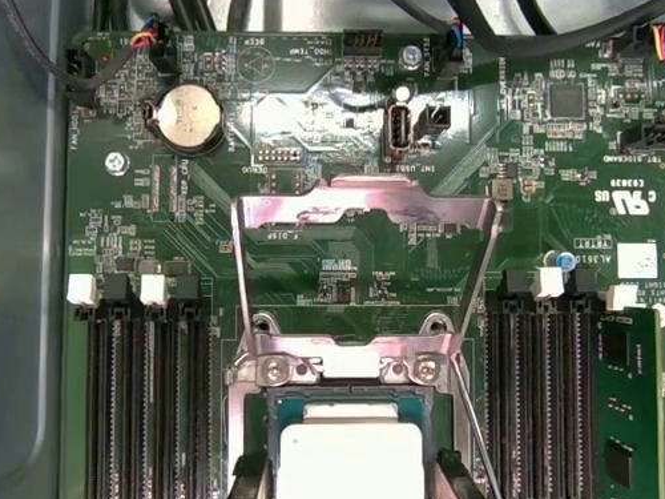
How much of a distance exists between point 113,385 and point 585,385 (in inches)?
5.76

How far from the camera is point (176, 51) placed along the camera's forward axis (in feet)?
0.556

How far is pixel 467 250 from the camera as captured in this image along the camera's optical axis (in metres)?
0.171

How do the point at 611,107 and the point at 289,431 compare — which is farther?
the point at 611,107

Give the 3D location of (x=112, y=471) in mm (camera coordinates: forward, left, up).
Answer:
(159, 68, -69)

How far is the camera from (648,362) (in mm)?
141

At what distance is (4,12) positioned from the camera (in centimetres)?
13.8

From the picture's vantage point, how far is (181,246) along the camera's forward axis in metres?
0.167

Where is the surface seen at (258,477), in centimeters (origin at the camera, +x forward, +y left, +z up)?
(13.0, 1.8, -5.7)

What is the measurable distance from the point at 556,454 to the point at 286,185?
0.120 m

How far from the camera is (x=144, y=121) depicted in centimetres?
16.8

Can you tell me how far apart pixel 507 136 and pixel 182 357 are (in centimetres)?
12.6

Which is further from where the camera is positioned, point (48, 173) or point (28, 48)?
point (48, 173)

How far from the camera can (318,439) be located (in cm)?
15.4

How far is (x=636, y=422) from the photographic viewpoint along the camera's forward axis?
0.145 meters

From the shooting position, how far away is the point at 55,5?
16.2 cm

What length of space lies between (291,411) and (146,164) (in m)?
0.090

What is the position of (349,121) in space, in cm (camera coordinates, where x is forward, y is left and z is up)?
(17.2, -0.5, 4.1)

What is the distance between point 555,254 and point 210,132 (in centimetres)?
11.7

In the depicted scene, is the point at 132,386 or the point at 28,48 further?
the point at 132,386

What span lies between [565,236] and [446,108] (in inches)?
2.26
